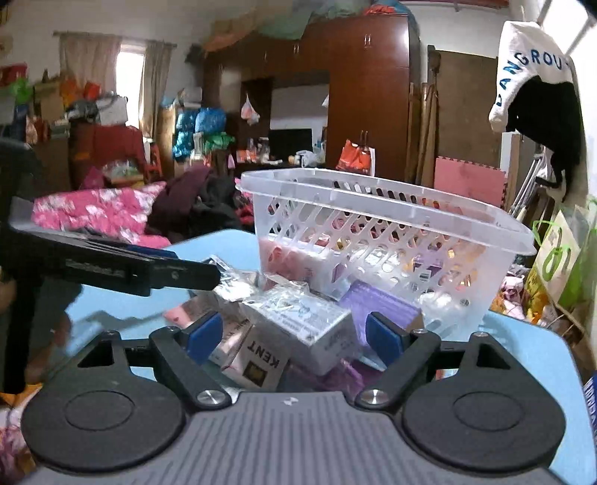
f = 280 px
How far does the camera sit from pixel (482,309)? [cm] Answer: It's about 19.5 cm away.
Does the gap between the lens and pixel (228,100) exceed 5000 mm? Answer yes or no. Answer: no
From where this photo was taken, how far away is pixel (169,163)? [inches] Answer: About 125.6 in from the camera.
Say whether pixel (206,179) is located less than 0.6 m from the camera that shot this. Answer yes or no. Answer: no
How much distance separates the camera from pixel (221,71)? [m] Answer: Depth: 2.924 m.
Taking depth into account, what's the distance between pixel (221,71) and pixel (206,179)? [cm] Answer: ~259.7 cm
